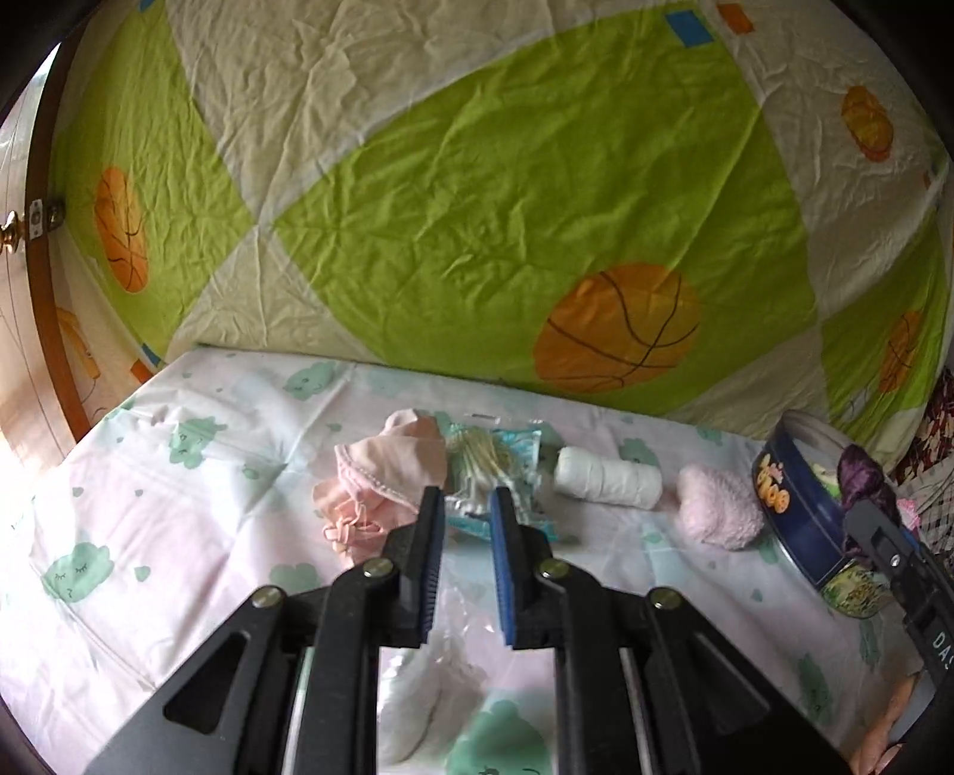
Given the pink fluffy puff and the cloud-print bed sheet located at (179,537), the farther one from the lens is the pink fluffy puff.
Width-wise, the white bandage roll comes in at three centimetres.
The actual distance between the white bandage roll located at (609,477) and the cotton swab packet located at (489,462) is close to eight centimetres.
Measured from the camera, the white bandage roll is twenty-three centimetres away.
